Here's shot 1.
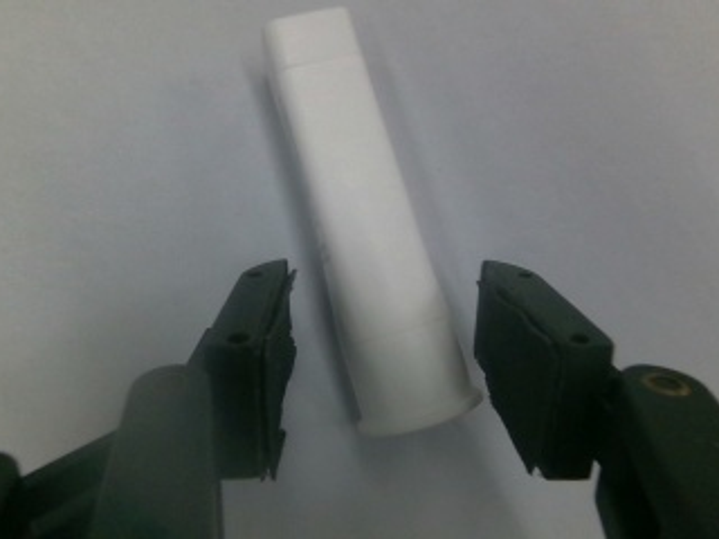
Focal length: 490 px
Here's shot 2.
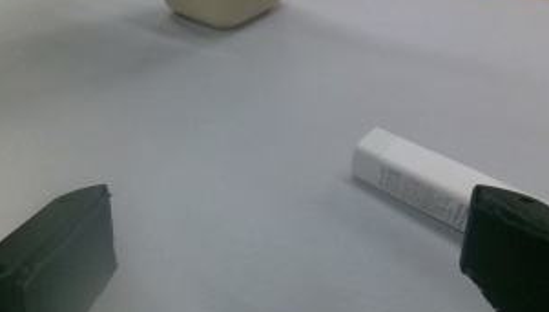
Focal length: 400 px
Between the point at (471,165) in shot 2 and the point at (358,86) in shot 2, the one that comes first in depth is the point at (471,165) in shot 2.
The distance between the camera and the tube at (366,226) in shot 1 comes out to 9.9 cm.
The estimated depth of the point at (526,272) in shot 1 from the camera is 9.2 cm.
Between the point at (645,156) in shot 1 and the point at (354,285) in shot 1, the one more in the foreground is the point at (354,285) in shot 1.
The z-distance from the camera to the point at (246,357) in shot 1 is 6.7 cm.
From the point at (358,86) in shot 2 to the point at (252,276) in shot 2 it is 14.5 cm.
